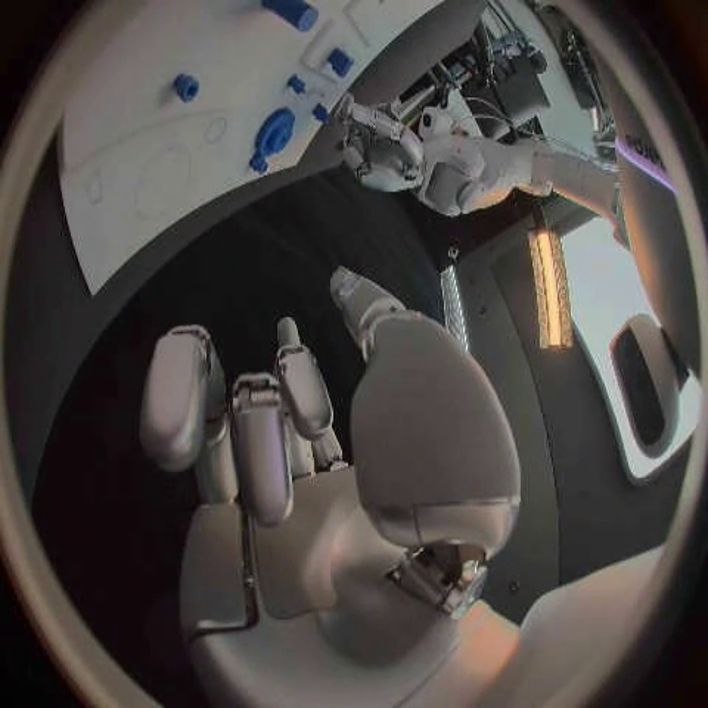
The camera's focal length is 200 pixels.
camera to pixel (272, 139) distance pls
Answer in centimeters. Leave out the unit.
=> 19.2
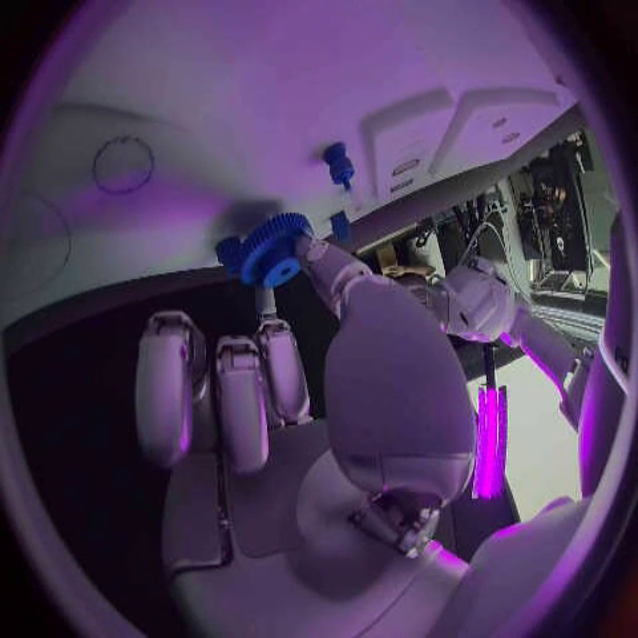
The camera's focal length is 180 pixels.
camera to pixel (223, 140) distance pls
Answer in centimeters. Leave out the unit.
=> 5.3
